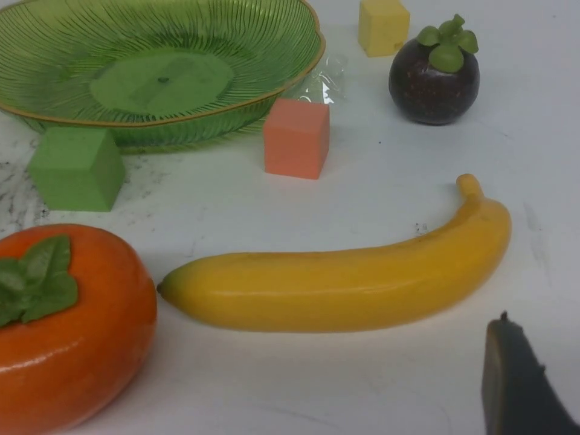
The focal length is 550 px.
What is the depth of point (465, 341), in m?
0.271
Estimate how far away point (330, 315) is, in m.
0.256
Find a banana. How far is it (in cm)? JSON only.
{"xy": [339, 284], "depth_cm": 25.5}
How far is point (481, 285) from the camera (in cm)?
28.4
